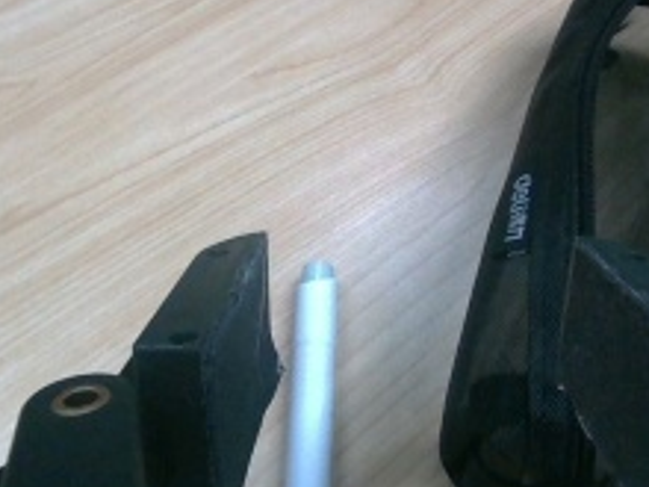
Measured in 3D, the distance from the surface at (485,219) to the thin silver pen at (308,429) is 0.096m.
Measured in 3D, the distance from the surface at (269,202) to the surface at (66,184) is 0.073m.
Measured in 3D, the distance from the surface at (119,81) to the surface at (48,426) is 0.218m.
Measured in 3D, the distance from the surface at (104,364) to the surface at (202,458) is 0.128m.
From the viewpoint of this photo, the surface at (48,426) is 0.067m away.
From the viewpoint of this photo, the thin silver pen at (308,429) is 0.174m away.
